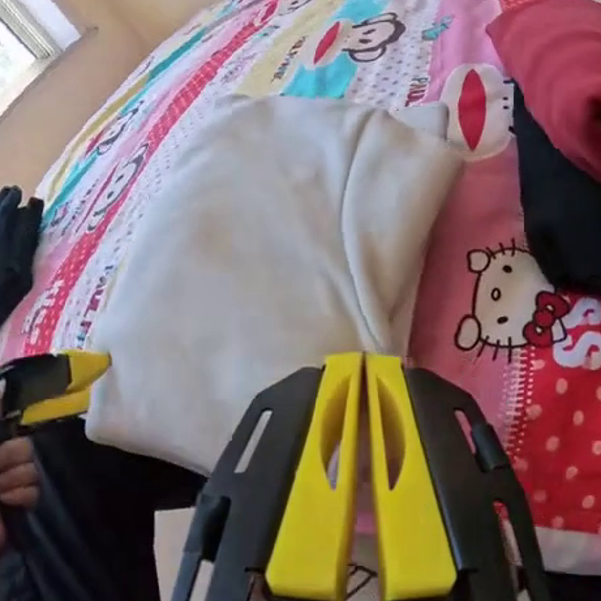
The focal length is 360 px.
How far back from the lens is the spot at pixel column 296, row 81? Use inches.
It's 29.8 in away.
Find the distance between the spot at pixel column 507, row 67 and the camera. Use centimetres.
Close to 39.6 cm.
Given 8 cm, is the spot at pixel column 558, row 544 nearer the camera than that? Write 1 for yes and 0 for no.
0
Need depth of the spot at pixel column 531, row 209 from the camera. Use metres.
It's 0.283 m away.
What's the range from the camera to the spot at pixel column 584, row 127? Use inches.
The camera is 6.6 in from the spot at pixel column 584, row 127.
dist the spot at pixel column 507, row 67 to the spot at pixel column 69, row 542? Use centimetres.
roughly 98.0 cm
